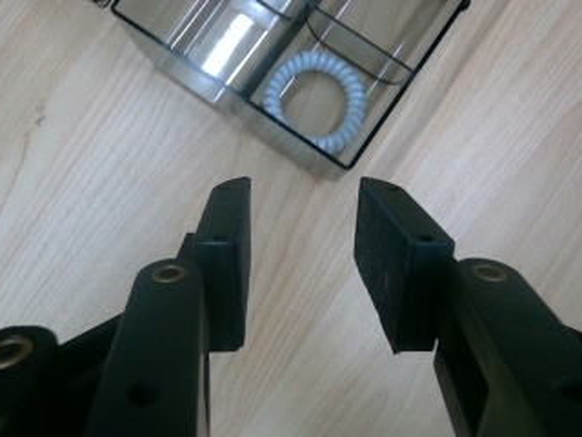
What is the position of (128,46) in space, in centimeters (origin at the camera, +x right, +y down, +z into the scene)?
(-8.7, -9.2, 20.8)

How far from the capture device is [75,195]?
0.20 meters

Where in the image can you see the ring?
(357, 97)

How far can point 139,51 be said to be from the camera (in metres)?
0.21

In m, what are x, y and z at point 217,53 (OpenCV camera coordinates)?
(-0.039, -0.088, 0.209)

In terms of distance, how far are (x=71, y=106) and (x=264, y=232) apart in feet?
0.40

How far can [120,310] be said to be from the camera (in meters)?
0.20

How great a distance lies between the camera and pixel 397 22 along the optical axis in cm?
21.3

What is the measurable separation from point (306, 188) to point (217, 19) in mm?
104

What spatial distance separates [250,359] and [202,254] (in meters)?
0.14

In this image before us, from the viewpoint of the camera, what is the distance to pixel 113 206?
20.2 centimetres

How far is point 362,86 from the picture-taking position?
0.21 metres

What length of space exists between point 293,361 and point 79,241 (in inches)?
4.97

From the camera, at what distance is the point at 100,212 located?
0.660ft

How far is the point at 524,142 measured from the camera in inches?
8.34
